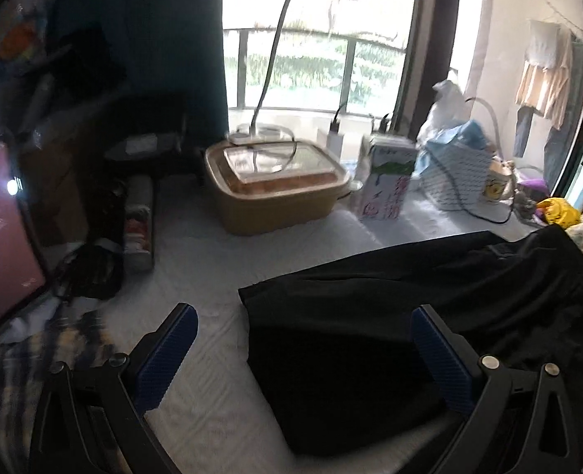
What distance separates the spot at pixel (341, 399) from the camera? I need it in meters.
Around 0.142 m.

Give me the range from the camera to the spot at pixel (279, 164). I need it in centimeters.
Around 28.0 cm.

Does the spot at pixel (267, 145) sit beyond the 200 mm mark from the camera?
Yep.

